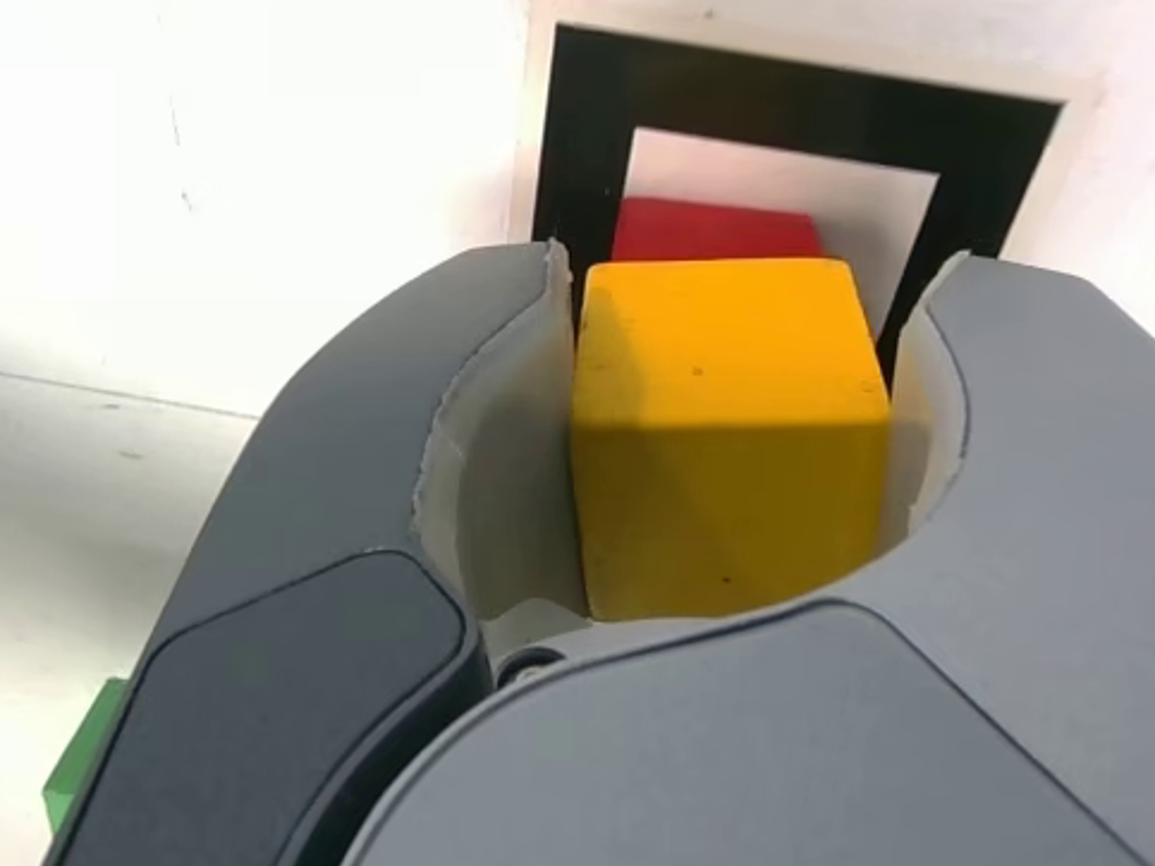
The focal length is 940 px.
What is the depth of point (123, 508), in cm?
26.2
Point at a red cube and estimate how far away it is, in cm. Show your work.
Pixel: (716, 228)
Endpoints: (618, 228), (816, 228)
Size in pixels = 816 - 618 = 198 px
Real size ≈ 4.0 cm
Depth = focal length × real size / size in pixels = 940 × 4.0 / 198 = 19.0 cm
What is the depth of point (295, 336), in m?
0.223
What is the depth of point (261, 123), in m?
0.194
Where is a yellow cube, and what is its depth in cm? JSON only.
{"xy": [730, 431], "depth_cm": 11.7}
